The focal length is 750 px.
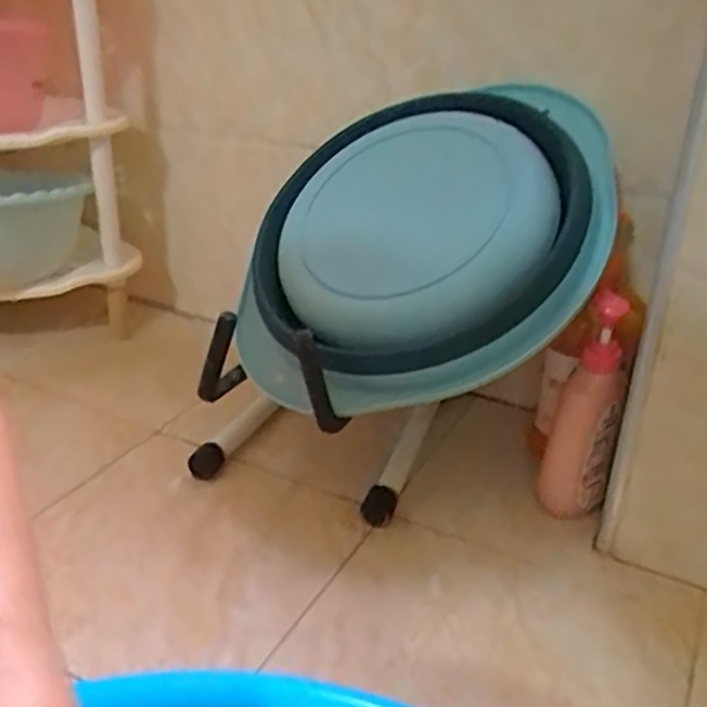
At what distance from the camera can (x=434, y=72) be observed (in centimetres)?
84.3

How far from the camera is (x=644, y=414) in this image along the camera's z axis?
646 millimetres

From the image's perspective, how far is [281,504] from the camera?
0.78 meters

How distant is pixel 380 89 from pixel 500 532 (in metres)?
0.51

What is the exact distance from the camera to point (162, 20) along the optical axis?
99.1cm

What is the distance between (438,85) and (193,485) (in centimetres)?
51.8

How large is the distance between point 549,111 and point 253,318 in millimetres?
367

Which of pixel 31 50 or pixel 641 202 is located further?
pixel 31 50

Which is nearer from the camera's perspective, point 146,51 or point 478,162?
point 478,162

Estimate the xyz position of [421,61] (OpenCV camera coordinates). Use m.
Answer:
(0.076, -0.327, 0.842)

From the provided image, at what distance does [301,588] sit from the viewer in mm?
672

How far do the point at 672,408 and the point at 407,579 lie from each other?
27.5cm

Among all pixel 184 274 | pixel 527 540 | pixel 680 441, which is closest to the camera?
pixel 680 441

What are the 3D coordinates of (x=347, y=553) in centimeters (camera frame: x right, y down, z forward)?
(-0.6, 18.9, 71.2)

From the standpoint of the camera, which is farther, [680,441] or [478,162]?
[478,162]

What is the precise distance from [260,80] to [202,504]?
0.53 meters

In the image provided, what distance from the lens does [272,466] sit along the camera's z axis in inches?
32.53

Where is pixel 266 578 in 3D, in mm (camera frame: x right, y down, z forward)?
(-79, 203, 679)

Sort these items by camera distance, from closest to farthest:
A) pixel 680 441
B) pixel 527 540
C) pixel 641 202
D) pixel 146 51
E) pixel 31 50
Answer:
pixel 680 441 < pixel 527 540 < pixel 641 202 < pixel 31 50 < pixel 146 51

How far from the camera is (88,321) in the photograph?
3.534ft

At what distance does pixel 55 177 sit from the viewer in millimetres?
1142

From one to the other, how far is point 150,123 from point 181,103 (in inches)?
2.50

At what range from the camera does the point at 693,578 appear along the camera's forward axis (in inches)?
26.80
